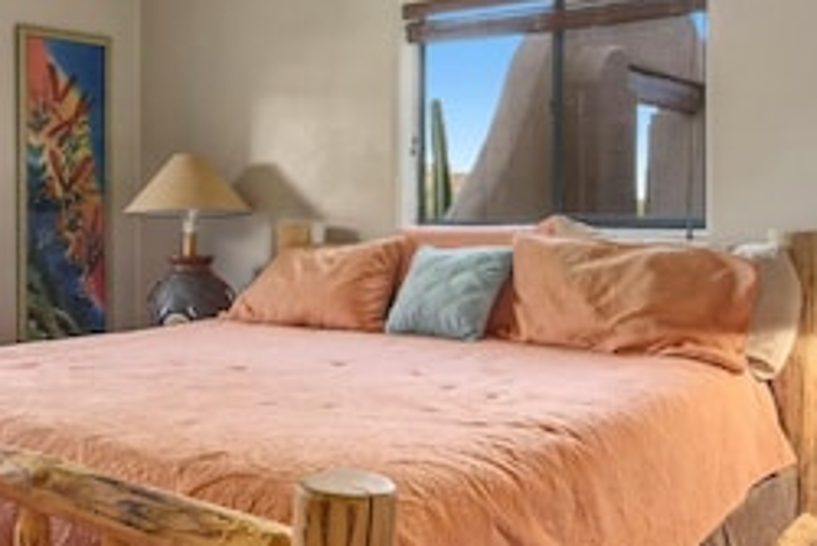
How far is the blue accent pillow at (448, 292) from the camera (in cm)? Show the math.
Endpoints: (396, 288), (506, 288)
Real span: about 32.9 cm
Span in pixels = 506 - 396 = 110 px
Focal length: about 1010 px
Depth = focal length * real span / span in pixels = 1010 * 32.9 / 110 = 302.1 cm
